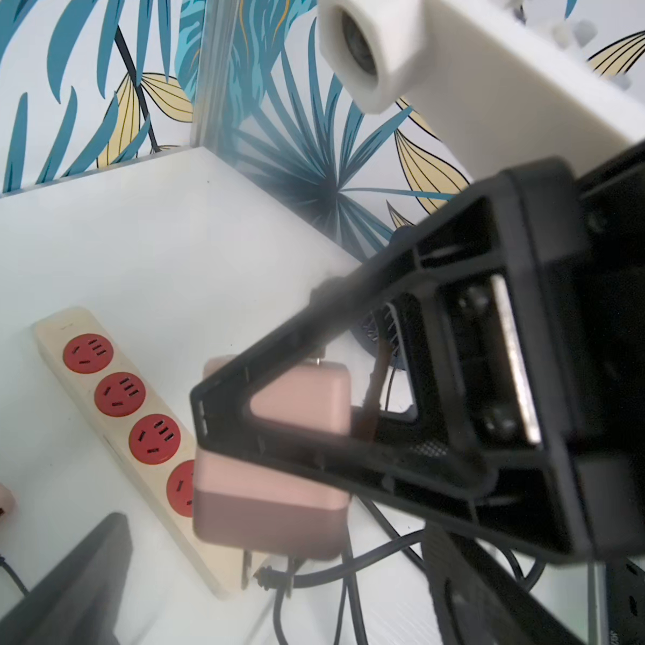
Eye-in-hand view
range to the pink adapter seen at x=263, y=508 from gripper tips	8 millimeters
